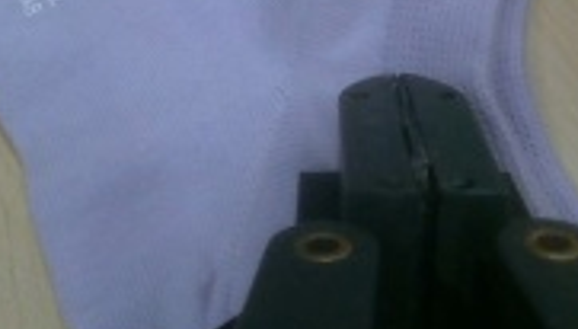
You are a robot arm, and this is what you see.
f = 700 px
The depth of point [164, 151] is 0.098 m.
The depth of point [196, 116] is 0.098 m.
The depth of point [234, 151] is 0.097 m.
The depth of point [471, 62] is 0.099 m.
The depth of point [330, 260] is 0.066 m.
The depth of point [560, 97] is 0.118 m.
